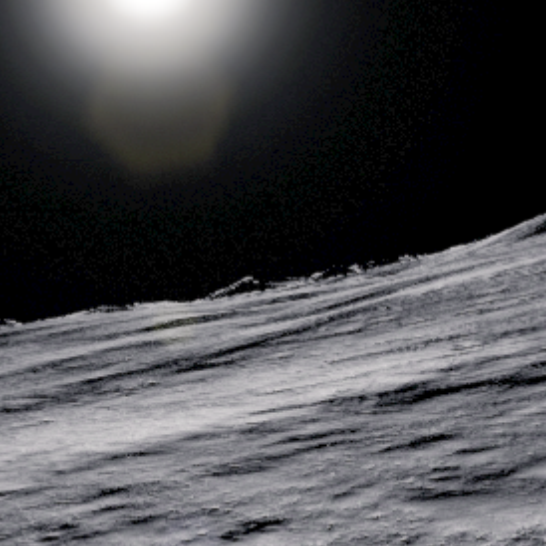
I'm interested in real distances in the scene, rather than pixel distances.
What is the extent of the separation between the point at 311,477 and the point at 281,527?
2.14 meters

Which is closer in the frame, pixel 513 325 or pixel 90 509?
pixel 90 509

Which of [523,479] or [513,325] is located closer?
[523,479]

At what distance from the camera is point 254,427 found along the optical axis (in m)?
14.8

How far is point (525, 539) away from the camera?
21.3 ft

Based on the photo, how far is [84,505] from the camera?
34.1 feet

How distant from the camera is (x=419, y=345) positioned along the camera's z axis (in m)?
22.0

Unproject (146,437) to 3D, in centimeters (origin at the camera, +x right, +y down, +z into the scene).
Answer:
(-328, 429, 1589)

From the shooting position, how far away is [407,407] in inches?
553

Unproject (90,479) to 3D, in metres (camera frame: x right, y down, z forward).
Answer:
(-3.74, 4.23, 12.24)

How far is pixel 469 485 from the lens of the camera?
8.43 meters

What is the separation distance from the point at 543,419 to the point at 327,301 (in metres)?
47.2

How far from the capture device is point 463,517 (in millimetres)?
7358

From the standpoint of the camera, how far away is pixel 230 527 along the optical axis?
322 inches

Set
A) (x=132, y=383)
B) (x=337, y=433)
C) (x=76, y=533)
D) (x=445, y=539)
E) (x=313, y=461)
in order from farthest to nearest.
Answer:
(x=132, y=383) → (x=337, y=433) → (x=313, y=461) → (x=76, y=533) → (x=445, y=539)

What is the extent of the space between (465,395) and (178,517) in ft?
24.4

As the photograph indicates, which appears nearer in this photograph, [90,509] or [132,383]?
[90,509]

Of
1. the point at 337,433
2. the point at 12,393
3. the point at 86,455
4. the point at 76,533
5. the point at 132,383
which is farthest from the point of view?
the point at 12,393

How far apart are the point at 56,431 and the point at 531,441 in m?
14.7

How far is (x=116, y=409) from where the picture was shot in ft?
72.6

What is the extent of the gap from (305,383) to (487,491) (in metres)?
11.8

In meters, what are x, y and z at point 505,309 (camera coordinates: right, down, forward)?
(8.12, 1.60, 24.39)

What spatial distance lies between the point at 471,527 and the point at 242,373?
18004 millimetres
